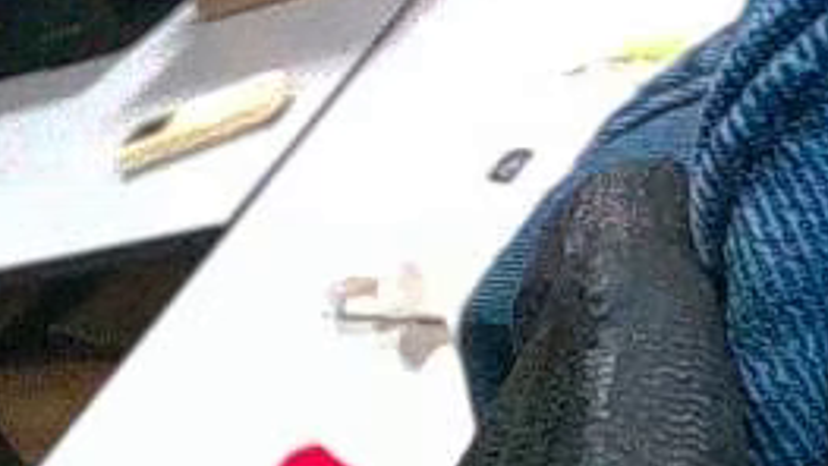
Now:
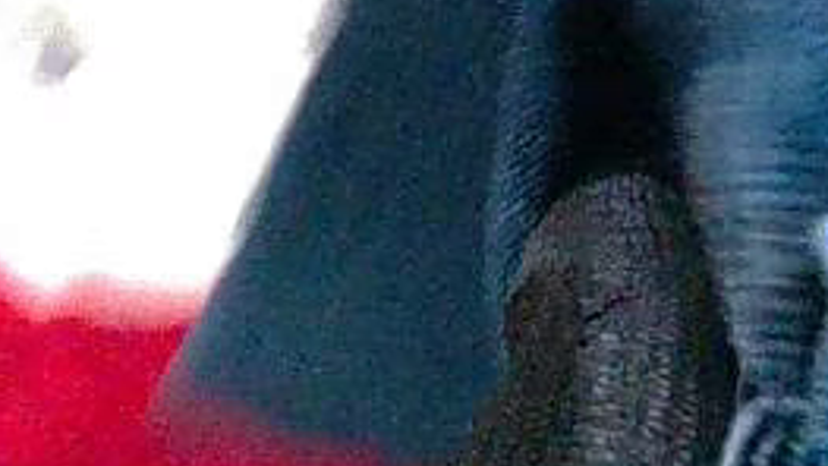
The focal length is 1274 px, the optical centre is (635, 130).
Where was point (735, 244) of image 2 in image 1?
moved
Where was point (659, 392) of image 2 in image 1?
on the gripper
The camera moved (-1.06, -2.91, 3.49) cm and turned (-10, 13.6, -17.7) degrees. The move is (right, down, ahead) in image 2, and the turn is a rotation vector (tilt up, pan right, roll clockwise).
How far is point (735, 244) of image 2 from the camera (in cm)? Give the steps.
Same point in image 1: it moved, so can't triangulate
Depth ≈ 6.5 cm
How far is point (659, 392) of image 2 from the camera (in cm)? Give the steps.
Same point in image 1: it moves with the camera, so can't triangulate
Depth ≈ 6.2 cm
